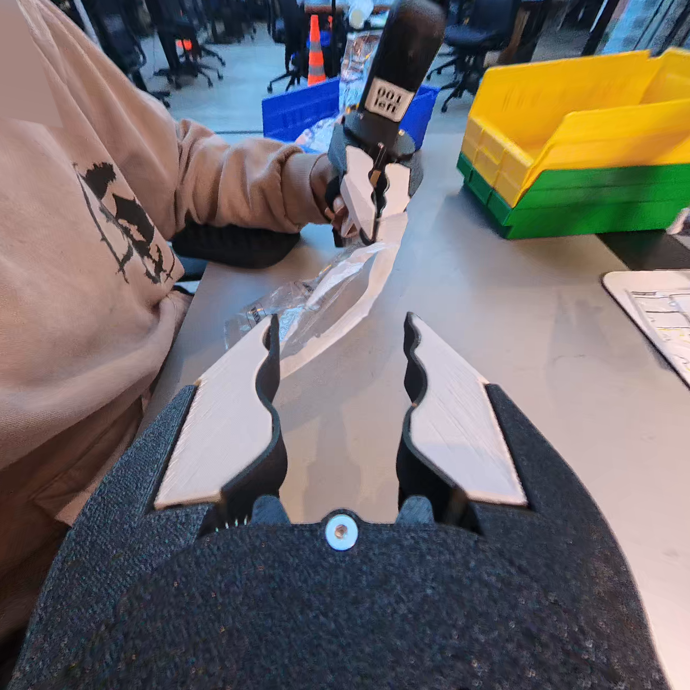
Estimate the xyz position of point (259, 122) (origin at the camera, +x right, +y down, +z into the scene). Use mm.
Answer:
(-835, -2182, 2832)

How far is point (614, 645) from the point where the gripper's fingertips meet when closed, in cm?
13.1

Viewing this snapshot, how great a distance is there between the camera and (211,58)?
174.95 inches

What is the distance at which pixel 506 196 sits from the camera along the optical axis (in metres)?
0.397

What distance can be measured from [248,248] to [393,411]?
0.951ft

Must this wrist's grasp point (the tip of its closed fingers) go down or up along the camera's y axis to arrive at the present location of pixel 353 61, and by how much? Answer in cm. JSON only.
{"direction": "up", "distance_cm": 54.7}

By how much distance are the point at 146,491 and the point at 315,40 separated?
2992 mm

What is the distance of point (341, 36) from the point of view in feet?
6.695

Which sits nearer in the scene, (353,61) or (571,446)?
(571,446)

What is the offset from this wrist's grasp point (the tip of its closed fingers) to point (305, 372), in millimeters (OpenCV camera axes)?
(-40, 43, 141)

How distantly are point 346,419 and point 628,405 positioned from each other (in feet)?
0.871

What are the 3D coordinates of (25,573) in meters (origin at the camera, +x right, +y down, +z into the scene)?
(-0.246, 0.176, 0.223)

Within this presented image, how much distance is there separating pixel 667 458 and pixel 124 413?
470mm

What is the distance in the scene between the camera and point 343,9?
200.8cm

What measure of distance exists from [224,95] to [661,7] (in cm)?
547.7

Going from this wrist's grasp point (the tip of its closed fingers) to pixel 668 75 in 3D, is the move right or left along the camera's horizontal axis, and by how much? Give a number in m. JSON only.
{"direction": "right", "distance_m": 0.486}

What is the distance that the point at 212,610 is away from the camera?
0.140 ft

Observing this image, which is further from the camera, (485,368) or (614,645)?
(485,368)

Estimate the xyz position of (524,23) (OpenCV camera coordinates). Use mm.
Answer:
(1877, -3362, 3027)

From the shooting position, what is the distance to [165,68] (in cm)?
383.3

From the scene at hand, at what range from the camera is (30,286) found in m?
0.203

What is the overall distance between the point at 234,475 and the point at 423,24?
1.032ft

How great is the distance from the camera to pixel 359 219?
229 millimetres

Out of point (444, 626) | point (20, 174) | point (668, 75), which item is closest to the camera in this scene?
point (444, 626)

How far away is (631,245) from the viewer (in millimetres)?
427

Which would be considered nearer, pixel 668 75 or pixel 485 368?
pixel 485 368

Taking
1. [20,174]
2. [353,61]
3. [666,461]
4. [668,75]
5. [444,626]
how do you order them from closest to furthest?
[444,626] → [20,174] → [666,461] → [668,75] → [353,61]
